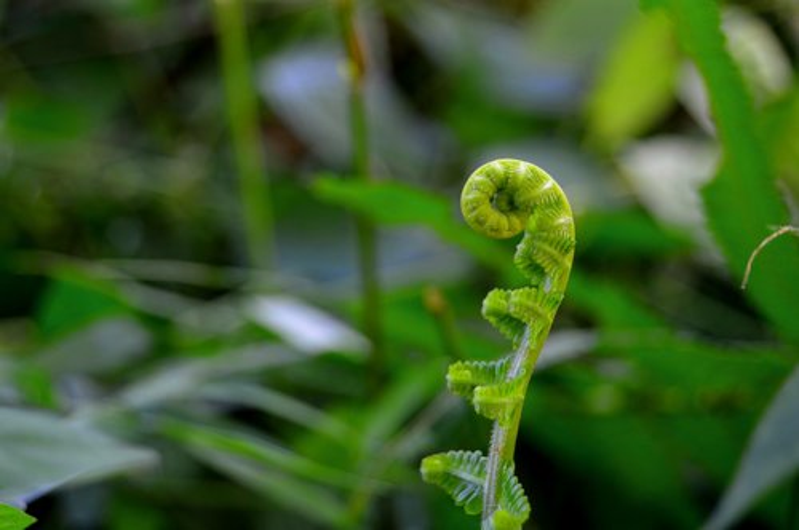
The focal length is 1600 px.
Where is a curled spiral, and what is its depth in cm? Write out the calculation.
Position in the image: (526, 211)
Endpoints: (481, 166), (568, 273)
Apparent size = sqrt((568 - 481)^2 + (273 - 166)^2) = 138 px
Actual size ≈ 2.4 cm
Depth = focal length * actual size / apparent size = 1600 * 2.4 / 138 = 27.8 cm
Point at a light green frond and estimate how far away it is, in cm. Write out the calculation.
Position in the image: (475, 375)
Endpoints: (448, 383), (508, 364)
Apparent size = sqrt((508 - 448)^2 + (383 - 364)^2) = 63 px
Actual size ≈ 1.1 cm
Depth = focal length * actual size / apparent size = 1600 * 1.1 / 63 = 27.9 cm
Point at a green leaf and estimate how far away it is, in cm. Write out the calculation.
Position in the image: (408, 213)
Endpoints: (317, 179), (504, 253)
Apparent size = sqrt((504 - 317)^2 + (253 - 179)^2) = 201 px
Actual size ≈ 6.0 cm
Depth = focal length * actual size / apparent size = 1600 * 6.0 / 201 = 47.8 cm
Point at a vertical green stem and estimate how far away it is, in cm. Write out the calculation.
Position in the image: (513, 427)
Endpoints: (481, 526), (564, 273)
Apparent size = sqrt((564 - 481)^2 + (526 - 273)^2) = 266 px
Actual size ≈ 4.6 cm
Depth = focal length * actual size / apparent size = 1600 * 4.6 / 266 = 27.7 cm
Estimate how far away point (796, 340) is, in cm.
39.2
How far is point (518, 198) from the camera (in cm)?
28.1
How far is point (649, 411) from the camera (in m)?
0.45
